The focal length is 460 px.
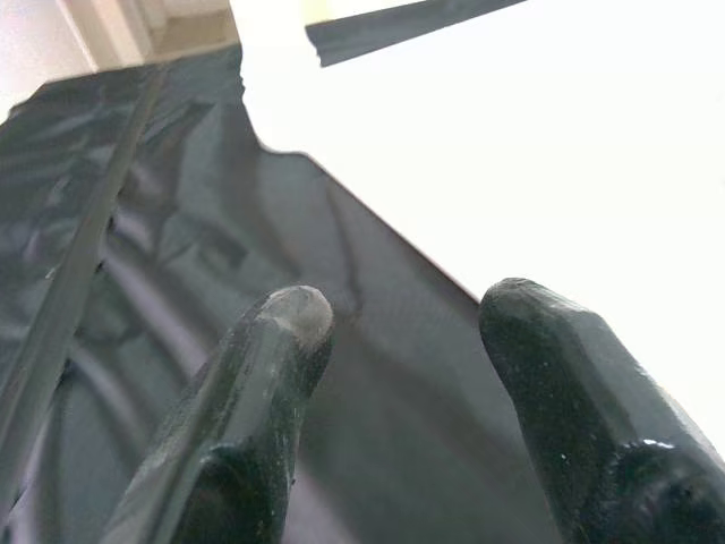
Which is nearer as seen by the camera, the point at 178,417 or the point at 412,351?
the point at 178,417

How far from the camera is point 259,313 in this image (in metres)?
0.08

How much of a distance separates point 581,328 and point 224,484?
56 mm

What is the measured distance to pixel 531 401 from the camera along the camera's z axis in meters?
0.08

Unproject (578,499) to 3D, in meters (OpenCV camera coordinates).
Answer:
(0.030, 0.031, 0.065)

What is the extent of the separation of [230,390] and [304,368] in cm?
1.4

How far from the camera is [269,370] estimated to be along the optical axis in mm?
67

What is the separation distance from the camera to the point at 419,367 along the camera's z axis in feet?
0.54

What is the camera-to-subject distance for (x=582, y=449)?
63 mm

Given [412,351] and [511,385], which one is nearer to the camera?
[511,385]

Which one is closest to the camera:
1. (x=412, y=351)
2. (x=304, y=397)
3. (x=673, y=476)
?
(x=673, y=476)

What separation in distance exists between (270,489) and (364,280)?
5.48 inches

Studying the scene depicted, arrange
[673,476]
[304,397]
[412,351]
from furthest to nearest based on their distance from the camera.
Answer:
[412,351]
[304,397]
[673,476]

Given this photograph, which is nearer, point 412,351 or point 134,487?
point 134,487

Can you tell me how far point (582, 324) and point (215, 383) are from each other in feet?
0.18

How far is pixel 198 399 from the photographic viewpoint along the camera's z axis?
0.07 m

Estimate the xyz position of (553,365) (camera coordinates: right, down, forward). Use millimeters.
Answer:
(28, 14, 70)

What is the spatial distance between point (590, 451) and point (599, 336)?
0.68 inches

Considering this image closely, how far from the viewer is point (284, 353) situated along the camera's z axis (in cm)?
7.1

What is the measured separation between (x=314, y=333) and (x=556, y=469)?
0.04m

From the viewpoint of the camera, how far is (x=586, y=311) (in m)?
0.08

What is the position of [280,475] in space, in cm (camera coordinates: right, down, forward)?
(-1.3, 2.9, 6.8)

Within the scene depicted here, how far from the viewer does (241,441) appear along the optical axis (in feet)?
0.19
